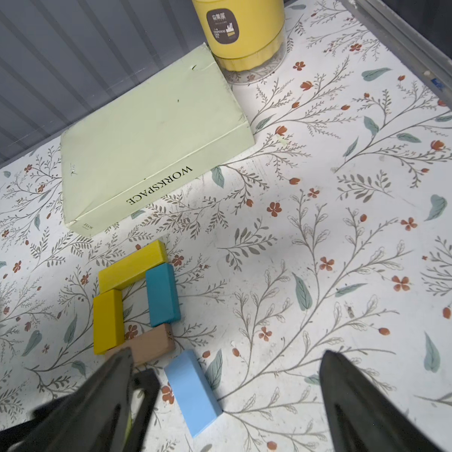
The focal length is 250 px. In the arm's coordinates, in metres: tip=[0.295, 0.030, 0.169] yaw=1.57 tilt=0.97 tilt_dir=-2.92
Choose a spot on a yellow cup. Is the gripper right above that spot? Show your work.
Yellow cup: pixel (239, 31)
Spot straight below the gripper: (284, 364)
Error right in the picture ≈ -0.016 m
Error up in the picture ≈ 0.345 m
Picture right, in the arm's axes = (cos(yaw), sin(yaw)) = (cos(1.57), sin(1.57)) = (0.001, 1.000)
Picture up, in the arm's axes = (-sin(yaw), cos(yaw)) = (-1.000, 0.001)
Move = error right × picture right + error up × picture up = -0.016 × (0.001, 1.000) + 0.345 × (-1.000, 0.001) = (-0.345, -0.016) m
New position = tip + move = (0.295, 0.030) + (-0.345, -0.016) = (-0.050, 0.014) m
Length of the move = √((-0.345)² + (-0.016)²) = 0.345 m
Lined up (within 0.02 m)? 0.345 ≥ 0.02, so no
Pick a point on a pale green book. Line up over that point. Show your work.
Pale green book: pixel (153, 133)
Spot straight below the gripper: (284, 364)
Error right in the picture ≈ -0.150 m
Error up in the picture ≈ 0.261 m
Picture right, in the arm's axes = (cos(yaw), sin(yaw)) = (cos(1.57), sin(1.57)) = (0.001, 1.000)
Picture up, in the arm's axes = (-sin(yaw), cos(yaw)) = (-1.000, 0.001)
Move = error right × picture right + error up × picture up = -0.150 × (0.001, 1.000) + 0.261 × (-1.000, 0.001) = (-0.261, -0.150) m
New position = tip + move = (0.295, 0.030) + (-0.261, -0.150) = (0.034, -0.120) m
Length of the move = √((-0.261)² + (-0.150)²) = 0.301 m
Lined up before moving (within 0.02 m)? 0.301 ≥ 0.02, so no
